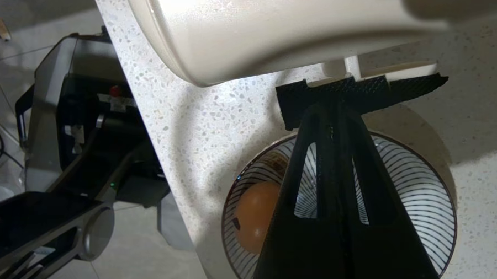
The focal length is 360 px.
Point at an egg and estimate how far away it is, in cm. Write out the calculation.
Location: (253, 216)
Edges: (242, 247), (264, 181)
Size in the image = √((264 - 242)² + (247 - 181)²) = 70 px
True size ≈ 5.1 cm
Depth = focal length × true size / size in the image = 360 × 5.1 / 70 = 26.2 cm
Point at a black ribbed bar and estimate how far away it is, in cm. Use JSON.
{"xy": [410, 87], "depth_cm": 12.5}
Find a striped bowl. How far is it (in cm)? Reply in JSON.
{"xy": [427, 197], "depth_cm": 26.0}
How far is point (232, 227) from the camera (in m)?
0.280
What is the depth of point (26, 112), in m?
0.916
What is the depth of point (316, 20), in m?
0.101
